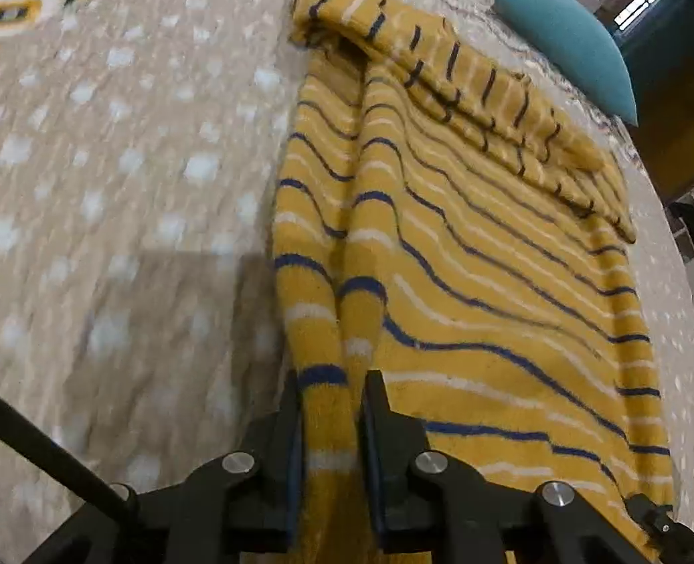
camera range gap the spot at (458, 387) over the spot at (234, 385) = 3.3 centimetres
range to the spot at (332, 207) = 19.8 centimetres
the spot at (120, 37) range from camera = 19.5 centimetres
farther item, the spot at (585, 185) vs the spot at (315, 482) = the spot at (585, 185)
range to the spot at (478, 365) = 18.8 centimetres
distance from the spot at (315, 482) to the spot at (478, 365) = 11.0 centimetres
